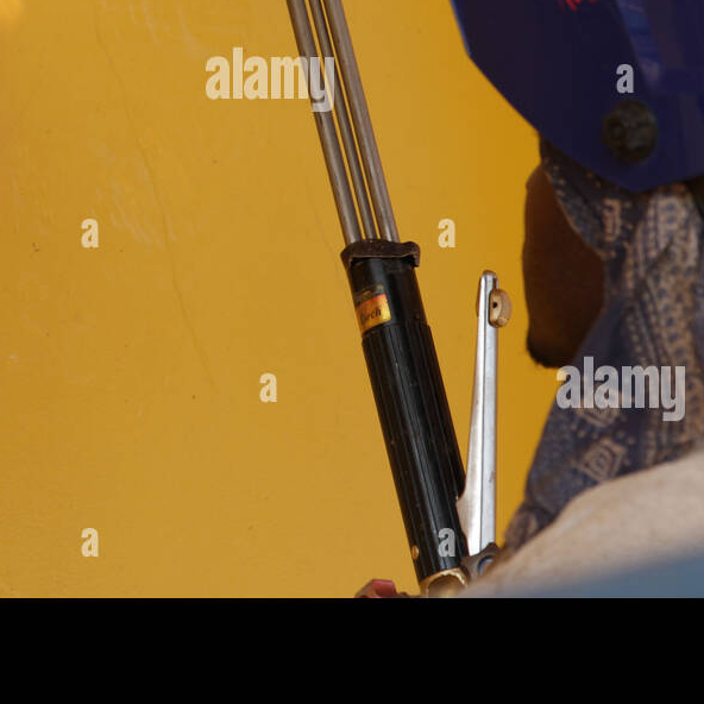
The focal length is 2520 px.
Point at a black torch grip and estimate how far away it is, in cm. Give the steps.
Pixel: (408, 401)
Endpoints: (374, 240), (441, 571)
Apparent span = sqrt((441 - 374)^2 + (571 - 240)^2) = 338 px
Actual span: about 17.9 cm
Distance = focal length * actual span / apparent span = 2520 * 17.9 / 338 = 133.5 cm
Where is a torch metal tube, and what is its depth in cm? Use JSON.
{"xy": [338, 24], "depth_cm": 137.9}
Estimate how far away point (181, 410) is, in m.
1.757
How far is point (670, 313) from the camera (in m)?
1.197
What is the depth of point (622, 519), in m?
1.149
